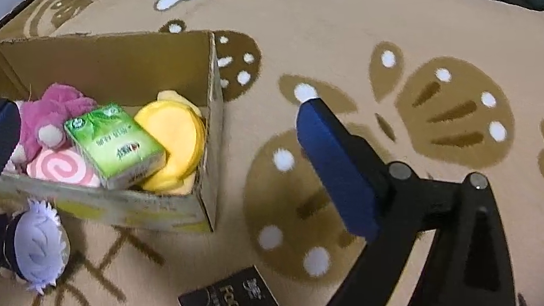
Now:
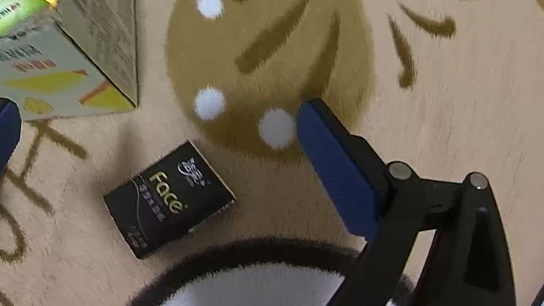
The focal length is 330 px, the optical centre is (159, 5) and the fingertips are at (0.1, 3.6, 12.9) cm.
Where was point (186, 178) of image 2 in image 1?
[247, 292]
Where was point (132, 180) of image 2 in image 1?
[205, 288]
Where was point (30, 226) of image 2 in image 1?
out of view
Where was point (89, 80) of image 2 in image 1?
[193, 218]
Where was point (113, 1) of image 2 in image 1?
[216, 154]
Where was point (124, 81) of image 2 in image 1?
[213, 217]
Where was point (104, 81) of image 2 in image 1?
[204, 220]
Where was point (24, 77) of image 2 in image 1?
[141, 210]
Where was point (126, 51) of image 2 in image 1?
[215, 191]
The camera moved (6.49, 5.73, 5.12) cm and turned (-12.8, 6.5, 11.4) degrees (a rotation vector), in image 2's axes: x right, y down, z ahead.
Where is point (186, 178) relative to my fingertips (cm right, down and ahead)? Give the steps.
In image 1: (247, 292)
Lens distortion: too large to triangulate
Depth by eye ≈ 16.4 cm
Right of the camera ≈ 1.5 cm
Down from the camera ≈ 9.5 cm
Offset = (right, down, depth) − fingertips = (1.5, 9.5, 16.4) − (0.1, 3.6, 12.9) = (1.4, 5.9, 3.5) cm
Between the fingers? no
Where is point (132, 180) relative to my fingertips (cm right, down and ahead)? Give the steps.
In image 1: (205, 288)
Lens distortion: too large to triangulate
Depth by eye ≈ 17.2 cm
Right of the camera ≈ -1.5 cm
Down from the camera ≈ 10.1 cm
Offset = (right, down, depth) − fingertips = (-1.5, 10.1, 17.2) − (0.1, 3.6, 12.9) = (-1.6, 6.5, 4.3) cm
Between the fingers? no
